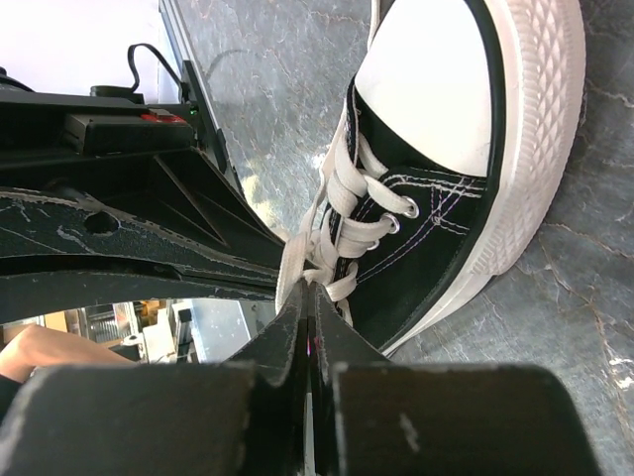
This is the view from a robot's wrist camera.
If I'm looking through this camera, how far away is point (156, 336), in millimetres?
1072

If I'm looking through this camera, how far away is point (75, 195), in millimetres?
117

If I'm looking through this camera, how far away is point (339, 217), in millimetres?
155

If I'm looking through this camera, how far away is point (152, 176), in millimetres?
156

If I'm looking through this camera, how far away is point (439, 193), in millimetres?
126

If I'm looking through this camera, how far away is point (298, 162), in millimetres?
293

